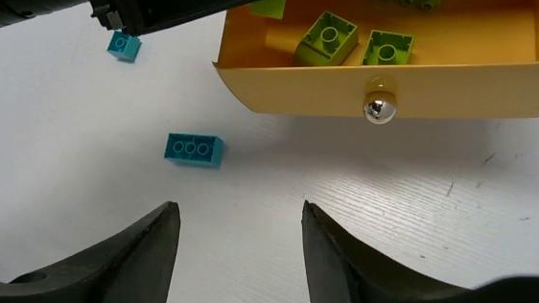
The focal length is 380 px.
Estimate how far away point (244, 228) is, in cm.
40.8
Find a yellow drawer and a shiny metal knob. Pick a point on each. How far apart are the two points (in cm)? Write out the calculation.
Yellow drawer: at (517, 46), depth ≈ 26.8 cm
Shiny metal knob: at (378, 105), depth ≈ 24.7 cm
Gap across the image ≈ 11.8 cm
Depth gap = 26.8 - 24.7 = 2.1 cm
Distance = √(gap across the image² + depth gap²) = √(11.8² + 2.1²) = 12.0 cm
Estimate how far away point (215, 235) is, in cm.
41.7
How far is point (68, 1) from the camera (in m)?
0.218
